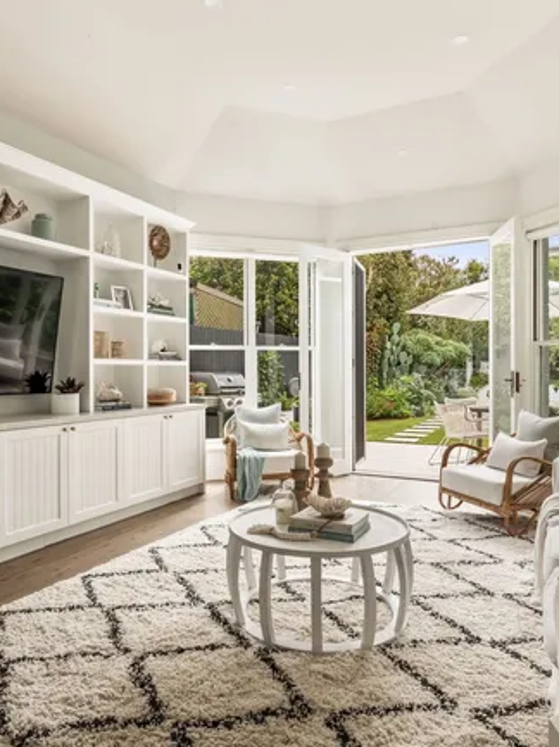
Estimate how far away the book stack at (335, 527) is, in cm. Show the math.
Edge pixels: (288, 525), (370, 525)
Actual size ≈ 32.6 cm
Apparent size = 370 − 288 = 82 px
Focal length ≈ 600 px
Distance = focal length × actual size ÷ apparent size = 600 × 32.6 ÷ 82 = 238.5 cm
